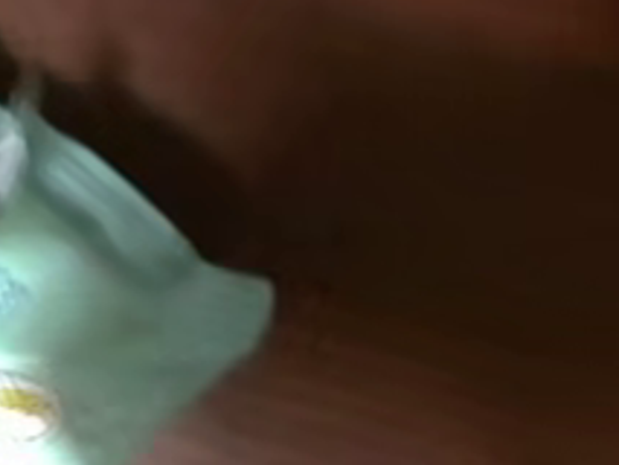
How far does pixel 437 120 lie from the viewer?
14.7cm

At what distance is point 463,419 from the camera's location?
151mm

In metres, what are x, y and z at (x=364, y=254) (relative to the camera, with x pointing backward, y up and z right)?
(-0.147, -0.003, 0.008)

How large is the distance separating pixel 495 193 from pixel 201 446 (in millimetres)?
59

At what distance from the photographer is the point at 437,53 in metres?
0.146

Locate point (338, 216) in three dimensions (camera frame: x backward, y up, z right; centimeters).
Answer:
(-14.6, 0.2, 0.4)

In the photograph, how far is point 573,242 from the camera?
5.96 inches

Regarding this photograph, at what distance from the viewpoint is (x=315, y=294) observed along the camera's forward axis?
0.480ft

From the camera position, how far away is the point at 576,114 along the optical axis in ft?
0.492

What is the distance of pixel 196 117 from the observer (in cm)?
14.2

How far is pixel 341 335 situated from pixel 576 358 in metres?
0.036

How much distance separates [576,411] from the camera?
0.503ft

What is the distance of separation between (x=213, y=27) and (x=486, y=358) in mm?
65

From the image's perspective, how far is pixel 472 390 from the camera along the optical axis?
0.151 meters

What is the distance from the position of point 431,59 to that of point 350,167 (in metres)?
0.020

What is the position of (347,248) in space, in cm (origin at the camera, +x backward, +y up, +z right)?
(-14.6, -0.2, 0.5)
